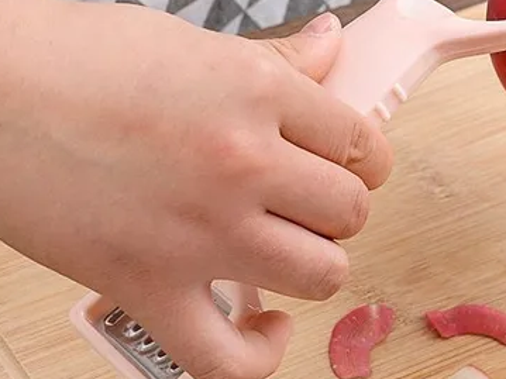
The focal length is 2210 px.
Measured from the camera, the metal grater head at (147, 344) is 65 cm away.
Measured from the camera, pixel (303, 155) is 60 cm away.
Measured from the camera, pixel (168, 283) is 59 cm away.
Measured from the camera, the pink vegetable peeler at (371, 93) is 64 cm away.
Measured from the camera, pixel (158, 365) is 65 cm away.
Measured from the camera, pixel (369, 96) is 64 cm away.
